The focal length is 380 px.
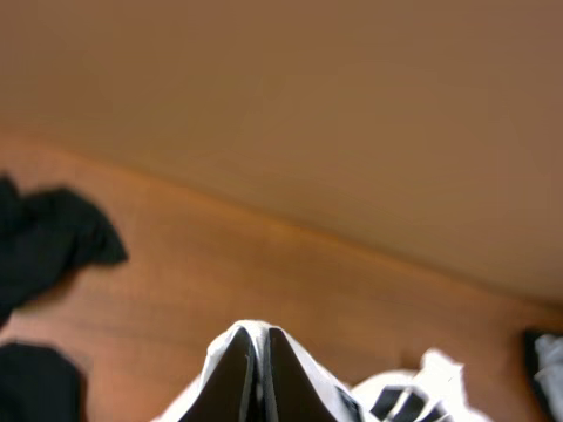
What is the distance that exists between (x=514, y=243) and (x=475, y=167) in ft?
0.632

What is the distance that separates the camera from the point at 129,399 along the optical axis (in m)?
0.403

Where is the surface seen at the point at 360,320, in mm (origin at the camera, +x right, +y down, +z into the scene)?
(116, 162, 566)

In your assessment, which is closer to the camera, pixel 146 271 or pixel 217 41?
pixel 217 41

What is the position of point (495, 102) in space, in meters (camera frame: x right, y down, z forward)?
(0.230, -0.117, 0.418)

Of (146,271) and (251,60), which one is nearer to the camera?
(251,60)

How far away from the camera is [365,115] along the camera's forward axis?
0.453m

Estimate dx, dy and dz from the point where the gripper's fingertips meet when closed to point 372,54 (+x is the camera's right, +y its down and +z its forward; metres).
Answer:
(0.098, -0.194, 0.298)

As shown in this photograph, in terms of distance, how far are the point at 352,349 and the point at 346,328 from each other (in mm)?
30

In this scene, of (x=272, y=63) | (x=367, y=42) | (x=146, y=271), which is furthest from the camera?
(x=146, y=271)

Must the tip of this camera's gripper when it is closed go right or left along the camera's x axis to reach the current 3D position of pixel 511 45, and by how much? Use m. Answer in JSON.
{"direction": "right", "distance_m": 0.224}

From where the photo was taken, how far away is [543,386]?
590 millimetres

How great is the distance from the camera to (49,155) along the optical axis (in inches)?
21.39

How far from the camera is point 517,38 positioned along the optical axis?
1.193 feet

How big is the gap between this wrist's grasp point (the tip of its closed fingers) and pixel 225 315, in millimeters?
421

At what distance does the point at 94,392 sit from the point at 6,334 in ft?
0.376

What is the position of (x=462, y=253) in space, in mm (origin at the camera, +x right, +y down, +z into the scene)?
(300, 71, 643)

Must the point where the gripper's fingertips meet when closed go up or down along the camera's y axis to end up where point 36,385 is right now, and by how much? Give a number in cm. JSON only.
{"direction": "down", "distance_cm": 14.1}

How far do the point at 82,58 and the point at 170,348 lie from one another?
0.362 meters

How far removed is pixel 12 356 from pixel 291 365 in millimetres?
427

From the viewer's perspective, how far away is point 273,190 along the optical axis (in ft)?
1.905

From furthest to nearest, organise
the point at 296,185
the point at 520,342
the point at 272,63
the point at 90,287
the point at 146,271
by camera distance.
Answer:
the point at 520,342 → the point at 296,185 → the point at 146,271 → the point at 90,287 → the point at 272,63

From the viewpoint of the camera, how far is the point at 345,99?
43.8cm

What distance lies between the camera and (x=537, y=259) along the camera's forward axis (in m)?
0.631

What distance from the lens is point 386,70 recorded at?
0.405 meters

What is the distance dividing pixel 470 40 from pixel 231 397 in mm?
411

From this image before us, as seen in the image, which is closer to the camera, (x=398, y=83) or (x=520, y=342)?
(x=398, y=83)
